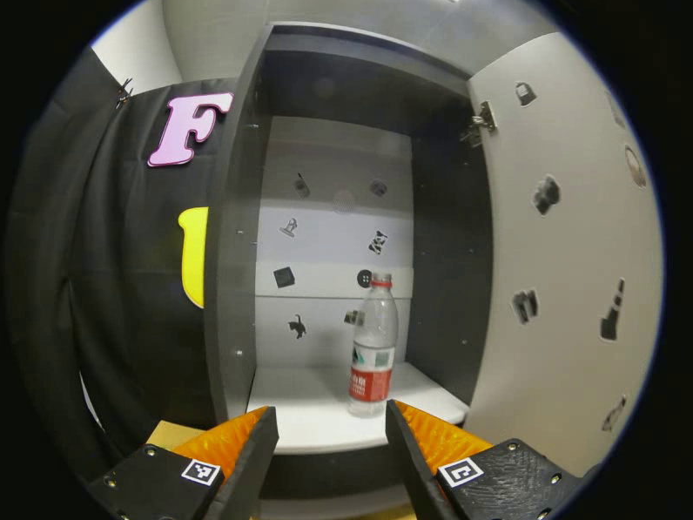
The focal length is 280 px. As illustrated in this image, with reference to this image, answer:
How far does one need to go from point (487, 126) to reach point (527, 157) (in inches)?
4.29

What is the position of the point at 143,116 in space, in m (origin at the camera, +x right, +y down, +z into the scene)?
(-0.692, -0.587, 0.643)

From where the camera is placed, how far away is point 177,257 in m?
0.65

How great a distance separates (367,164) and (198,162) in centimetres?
50.3

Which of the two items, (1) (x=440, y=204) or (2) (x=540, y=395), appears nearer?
(2) (x=540, y=395)

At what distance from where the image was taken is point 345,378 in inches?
18.81

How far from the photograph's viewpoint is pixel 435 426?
0.11 m

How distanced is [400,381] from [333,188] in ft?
1.50

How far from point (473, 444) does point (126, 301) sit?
85.8cm

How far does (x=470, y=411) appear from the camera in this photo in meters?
0.32

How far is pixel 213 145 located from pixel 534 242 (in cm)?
84.7

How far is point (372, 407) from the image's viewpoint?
325mm

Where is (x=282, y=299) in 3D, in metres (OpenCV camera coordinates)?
(-0.127, 0.088, 0.536)

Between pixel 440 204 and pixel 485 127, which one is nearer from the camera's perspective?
pixel 485 127

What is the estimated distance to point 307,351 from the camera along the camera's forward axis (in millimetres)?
540

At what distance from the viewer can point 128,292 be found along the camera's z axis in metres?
0.61

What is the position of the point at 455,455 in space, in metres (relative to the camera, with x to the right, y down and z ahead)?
(0.049, 0.093, 0.084)

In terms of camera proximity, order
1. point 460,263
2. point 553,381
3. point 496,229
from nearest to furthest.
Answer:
1. point 553,381
2. point 496,229
3. point 460,263

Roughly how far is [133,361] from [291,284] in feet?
1.94

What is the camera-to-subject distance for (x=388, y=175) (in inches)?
23.60

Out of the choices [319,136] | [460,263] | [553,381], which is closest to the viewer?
[553,381]

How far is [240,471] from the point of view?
71 millimetres

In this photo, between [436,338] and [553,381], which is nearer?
[553,381]
